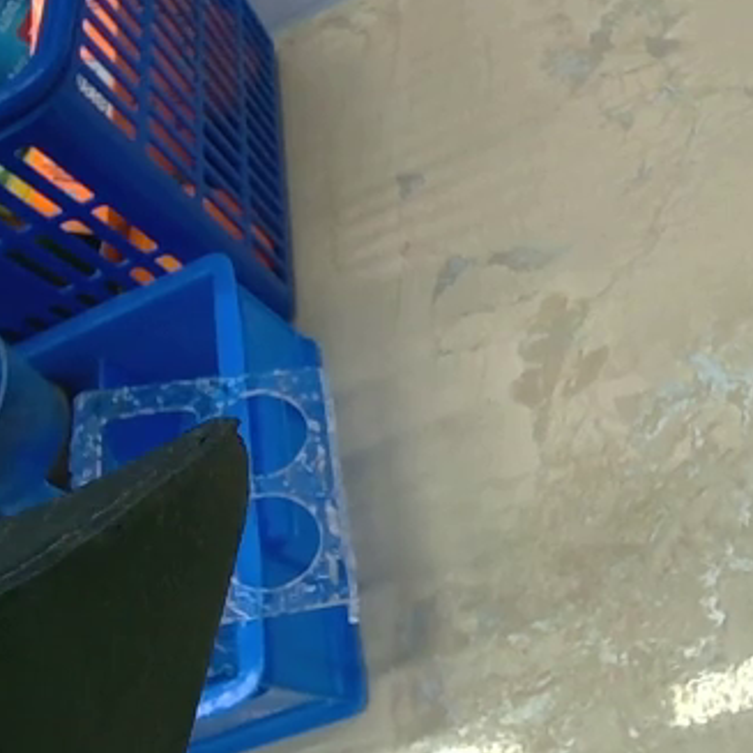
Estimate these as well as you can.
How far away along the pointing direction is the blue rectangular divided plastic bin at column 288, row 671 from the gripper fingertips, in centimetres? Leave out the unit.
3
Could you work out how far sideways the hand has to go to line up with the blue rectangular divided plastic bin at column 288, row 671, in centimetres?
left 8
